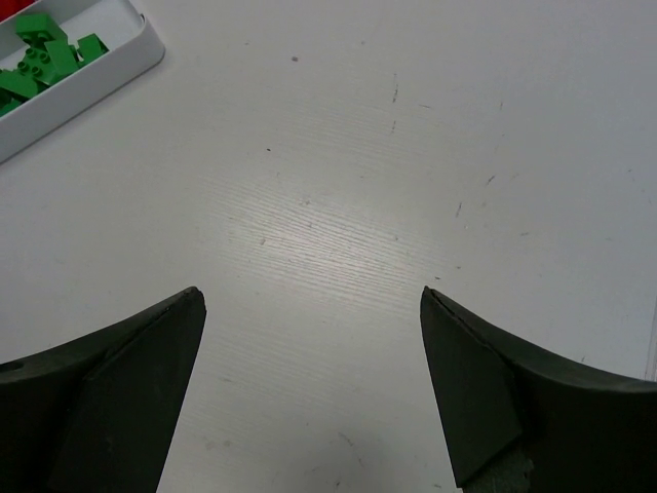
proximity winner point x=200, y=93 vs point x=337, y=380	Point x=337, y=380.
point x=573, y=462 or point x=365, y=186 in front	Point x=573, y=462.
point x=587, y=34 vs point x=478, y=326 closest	Point x=478, y=326.
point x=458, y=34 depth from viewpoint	41.5 cm.
